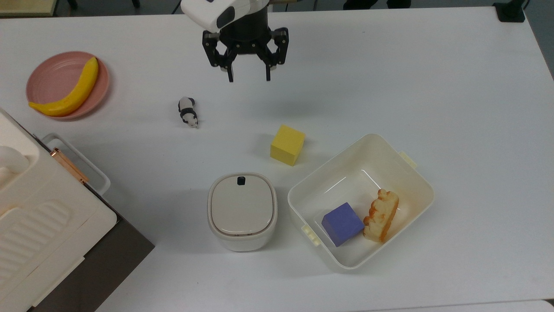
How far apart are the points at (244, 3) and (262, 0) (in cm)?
3.0
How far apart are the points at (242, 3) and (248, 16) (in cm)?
3.9
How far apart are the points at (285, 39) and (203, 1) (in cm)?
15.8
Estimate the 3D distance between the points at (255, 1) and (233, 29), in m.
0.06
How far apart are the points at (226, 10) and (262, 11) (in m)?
0.07
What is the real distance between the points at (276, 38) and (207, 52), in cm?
11.5
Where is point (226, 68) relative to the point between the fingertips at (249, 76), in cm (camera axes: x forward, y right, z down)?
-3.1, -3.7, -0.9
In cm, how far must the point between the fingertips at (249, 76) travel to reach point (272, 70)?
5.0
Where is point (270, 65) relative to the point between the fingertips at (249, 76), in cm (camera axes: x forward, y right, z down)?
-4.2, 4.0, -1.2
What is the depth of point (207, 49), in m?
0.63
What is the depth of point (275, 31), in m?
0.62
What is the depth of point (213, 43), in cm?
62.7
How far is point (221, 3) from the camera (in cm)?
49.9
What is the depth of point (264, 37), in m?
0.61
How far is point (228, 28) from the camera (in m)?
0.57
